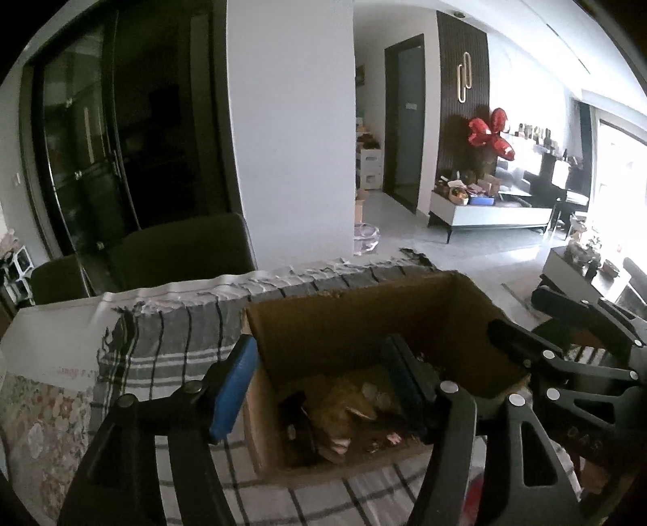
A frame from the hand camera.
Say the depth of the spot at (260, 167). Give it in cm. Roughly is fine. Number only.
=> 109
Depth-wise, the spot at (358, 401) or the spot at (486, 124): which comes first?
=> spot at (358, 401)
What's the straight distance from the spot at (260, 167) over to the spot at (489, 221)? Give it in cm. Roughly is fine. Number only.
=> 214
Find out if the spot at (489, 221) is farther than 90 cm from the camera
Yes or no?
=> yes
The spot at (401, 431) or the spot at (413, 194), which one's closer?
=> spot at (401, 431)
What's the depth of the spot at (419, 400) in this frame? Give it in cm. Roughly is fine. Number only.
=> 7
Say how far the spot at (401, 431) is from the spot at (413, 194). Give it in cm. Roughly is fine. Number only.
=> 284
